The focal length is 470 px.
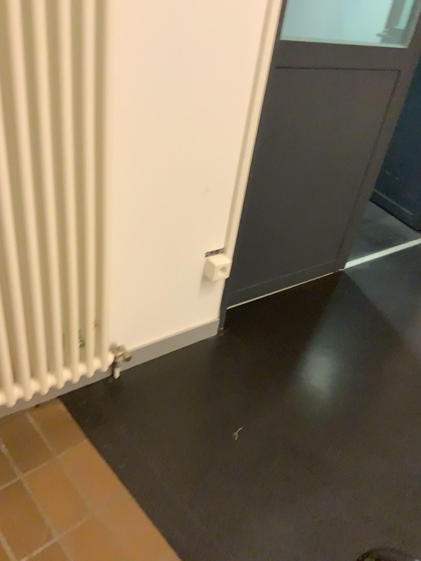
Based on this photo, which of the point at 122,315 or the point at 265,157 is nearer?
the point at 122,315

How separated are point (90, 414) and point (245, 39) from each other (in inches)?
46.3

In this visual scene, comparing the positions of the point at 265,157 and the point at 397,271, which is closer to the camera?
the point at 265,157

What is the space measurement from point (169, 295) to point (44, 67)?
0.85 m

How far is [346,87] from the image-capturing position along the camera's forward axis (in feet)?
5.66

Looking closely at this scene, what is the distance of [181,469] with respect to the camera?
1.35 metres

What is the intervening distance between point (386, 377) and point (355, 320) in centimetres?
35

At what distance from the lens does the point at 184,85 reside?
120 cm

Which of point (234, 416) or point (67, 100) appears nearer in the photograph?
point (67, 100)

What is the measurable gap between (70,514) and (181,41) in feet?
3.98

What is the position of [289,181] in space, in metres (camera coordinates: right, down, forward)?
(0.30, -0.38, 1.82)

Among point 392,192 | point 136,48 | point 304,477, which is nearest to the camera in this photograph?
point 136,48

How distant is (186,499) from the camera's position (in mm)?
1272

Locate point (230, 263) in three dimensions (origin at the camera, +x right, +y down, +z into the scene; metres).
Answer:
(0.07, -0.06, 1.66)

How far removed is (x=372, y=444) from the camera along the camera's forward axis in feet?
4.97

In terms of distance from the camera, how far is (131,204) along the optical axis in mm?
1302

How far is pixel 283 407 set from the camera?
1592 mm

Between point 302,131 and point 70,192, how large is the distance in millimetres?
971

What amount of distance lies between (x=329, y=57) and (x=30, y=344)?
4.32 ft

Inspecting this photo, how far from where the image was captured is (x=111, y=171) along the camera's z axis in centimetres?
118

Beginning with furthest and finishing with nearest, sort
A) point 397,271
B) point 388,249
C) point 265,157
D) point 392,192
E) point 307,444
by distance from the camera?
1. point 392,192
2. point 388,249
3. point 397,271
4. point 265,157
5. point 307,444

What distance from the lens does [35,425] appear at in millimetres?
1397

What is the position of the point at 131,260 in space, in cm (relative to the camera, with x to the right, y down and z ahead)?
(-24, -5, 141)
